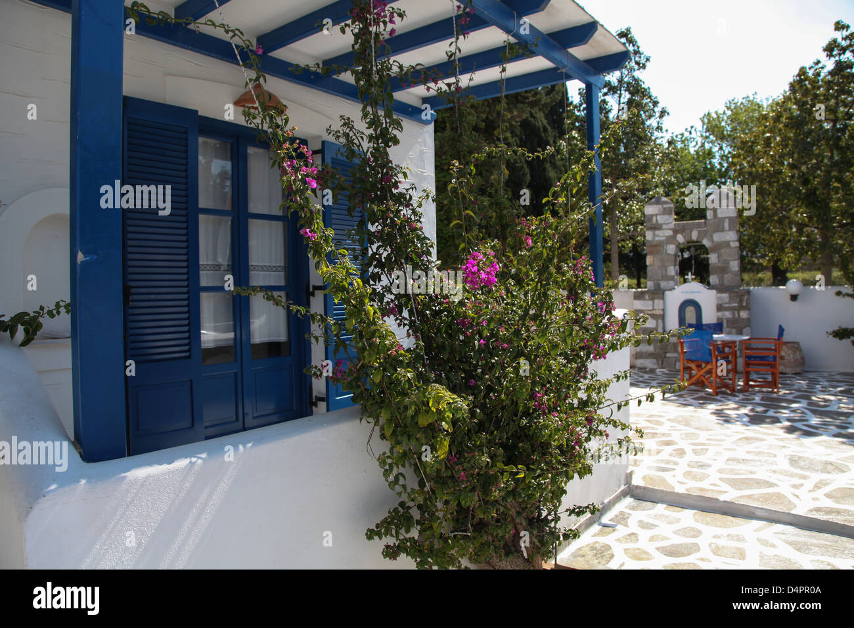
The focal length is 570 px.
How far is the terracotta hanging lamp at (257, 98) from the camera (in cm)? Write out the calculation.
Opposite edges: (234, 101), (287, 108)
Actual size ≈ 35.2 cm
Size in the image = √((287 - 234)² + (108 - 101)²) = 53 px
Distance from the camera = focal length · actual size / size in the image = 570 · 35.2 / 53 = 378.6 cm
